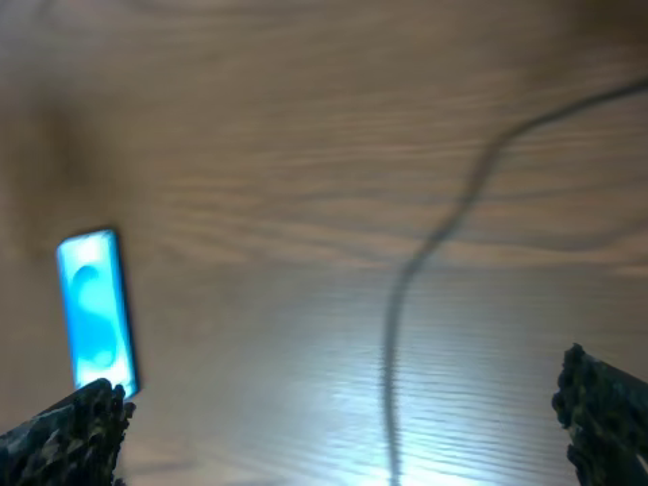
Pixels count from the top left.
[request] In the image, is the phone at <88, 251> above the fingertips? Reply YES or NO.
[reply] YES.
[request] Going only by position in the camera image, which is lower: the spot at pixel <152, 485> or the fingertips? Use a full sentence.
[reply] In the camera image, the spot at pixel <152, 485> appears lower than the fingertips.
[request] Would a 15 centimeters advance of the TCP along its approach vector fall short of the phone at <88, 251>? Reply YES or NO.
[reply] YES
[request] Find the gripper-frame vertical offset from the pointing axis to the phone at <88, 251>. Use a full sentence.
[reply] The TCP, moving up or down in the end effector's frame to center on the phone at <88, 251>, needs to go 11.1 centimeters down.
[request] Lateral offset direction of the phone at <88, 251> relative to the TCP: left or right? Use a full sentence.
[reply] To reach the phone at <88, 251>, the hand has to go left.
